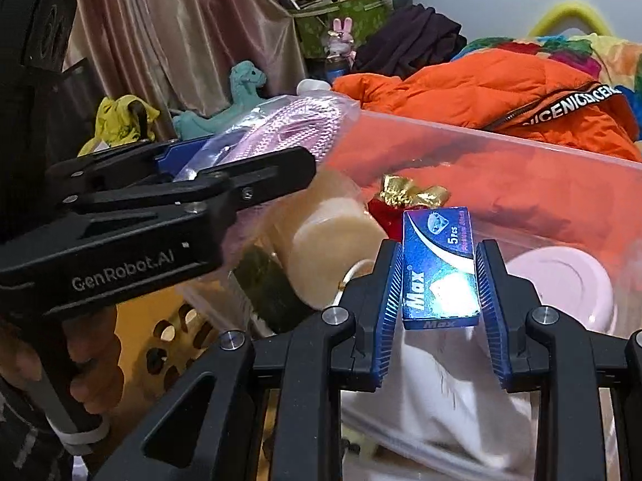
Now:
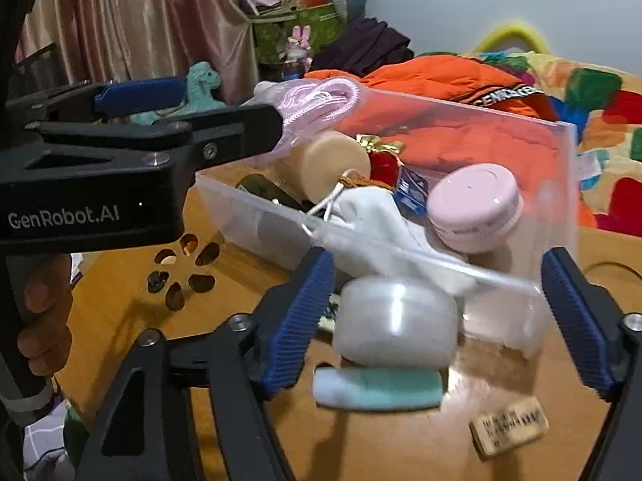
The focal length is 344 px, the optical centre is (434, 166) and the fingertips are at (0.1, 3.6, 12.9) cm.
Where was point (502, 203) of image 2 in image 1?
[599, 322]
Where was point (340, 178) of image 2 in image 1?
[344, 281]
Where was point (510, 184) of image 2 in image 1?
[602, 292]
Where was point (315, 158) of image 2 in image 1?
[307, 247]
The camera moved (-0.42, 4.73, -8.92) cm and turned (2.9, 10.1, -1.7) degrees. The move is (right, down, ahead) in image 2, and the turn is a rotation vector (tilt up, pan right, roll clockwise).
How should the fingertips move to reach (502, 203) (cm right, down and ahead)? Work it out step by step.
Match in image 1: (599, 322)
Lens distortion: too large to triangulate
Depth by eye ≈ 20.2 cm
Right of the camera = (x − centre x) × depth / focal length = (502 − 434) × 20.2 / 344 = 4.0 cm
Down from the camera = (y − centre y) × depth / focal length = (203 − 166) × 20.2 / 344 = 2.2 cm
From the fingertips = (right, down, depth) − fingertips = (4.0, 2.2, 20.2) − (0.1, 3.6, 12.9) = (3.9, -1.4, 7.3) cm
Between the fingers? no
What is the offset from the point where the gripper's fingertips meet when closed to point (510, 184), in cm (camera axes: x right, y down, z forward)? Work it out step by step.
Match in image 1: (602, 292)
Lens distortion: too large to triangulate
Depth by eye ≈ 21.0 cm
Right of the camera = (x − centre x) × depth / focal length = (510 − 434) × 21.0 / 344 = 4.6 cm
Down from the camera = (y − centre y) × depth / focal length = (184 − 166) × 21.0 / 344 = 1.1 cm
From the fingertips = (right, down, depth) − fingertips = (4.6, 1.1, 21.0) − (0.1, 3.6, 12.9) = (4.5, -2.5, 8.1) cm
Between the fingers? no
